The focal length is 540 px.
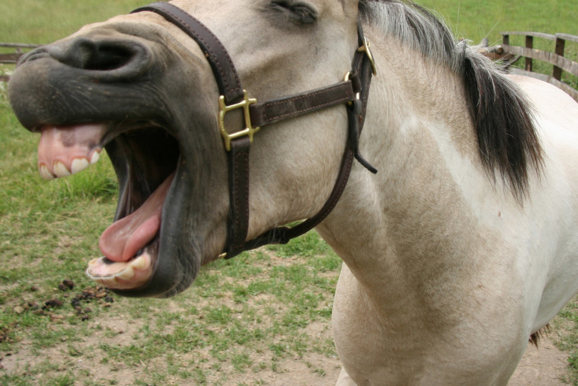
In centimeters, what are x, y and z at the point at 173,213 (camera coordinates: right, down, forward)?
(-23, 4, 110)

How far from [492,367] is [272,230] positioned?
88cm

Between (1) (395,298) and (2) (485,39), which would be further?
(2) (485,39)

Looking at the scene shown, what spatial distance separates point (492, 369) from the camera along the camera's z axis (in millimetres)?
1747

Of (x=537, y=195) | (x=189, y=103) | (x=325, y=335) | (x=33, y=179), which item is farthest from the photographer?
(x=33, y=179)

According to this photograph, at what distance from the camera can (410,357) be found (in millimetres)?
1786

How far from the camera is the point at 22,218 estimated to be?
19.8 ft

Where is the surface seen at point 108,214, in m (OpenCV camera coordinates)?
(-1.97, 0.22, 6.17)

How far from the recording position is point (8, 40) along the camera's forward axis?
19.5 meters

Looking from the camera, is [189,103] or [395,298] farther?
[395,298]

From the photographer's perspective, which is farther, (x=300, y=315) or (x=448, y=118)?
(x=300, y=315)

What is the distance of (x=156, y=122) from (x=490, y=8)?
22571 mm

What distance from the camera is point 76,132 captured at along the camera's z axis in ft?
3.32

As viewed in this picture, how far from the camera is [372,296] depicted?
171 centimetres

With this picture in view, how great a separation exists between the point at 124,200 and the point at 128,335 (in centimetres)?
329

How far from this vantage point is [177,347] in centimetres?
406

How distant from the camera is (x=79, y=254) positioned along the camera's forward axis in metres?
5.33

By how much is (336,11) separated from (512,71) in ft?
8.75

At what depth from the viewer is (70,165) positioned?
1.01 meters

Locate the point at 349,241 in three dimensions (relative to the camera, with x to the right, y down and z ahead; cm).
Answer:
(17, 13, 154)

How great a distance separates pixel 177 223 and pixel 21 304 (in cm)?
407

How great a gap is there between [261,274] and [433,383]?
329 centimetres

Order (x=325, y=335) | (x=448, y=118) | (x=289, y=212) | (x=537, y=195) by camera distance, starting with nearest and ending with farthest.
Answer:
(x=289, y=212), (x=448, y=118), (x=537, y=195), (x=325, y=335)
